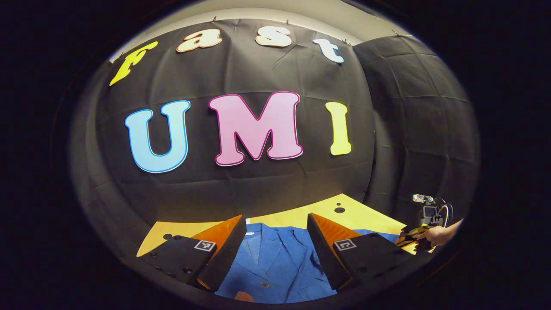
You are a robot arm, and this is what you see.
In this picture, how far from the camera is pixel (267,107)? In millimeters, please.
539 millimeters.

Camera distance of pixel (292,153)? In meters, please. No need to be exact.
0.61 meters.

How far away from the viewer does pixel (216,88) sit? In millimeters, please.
464 millimeters.

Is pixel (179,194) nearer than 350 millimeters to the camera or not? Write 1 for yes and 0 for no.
0

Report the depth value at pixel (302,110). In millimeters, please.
595 millimeters.

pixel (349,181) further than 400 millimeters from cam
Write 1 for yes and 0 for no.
1

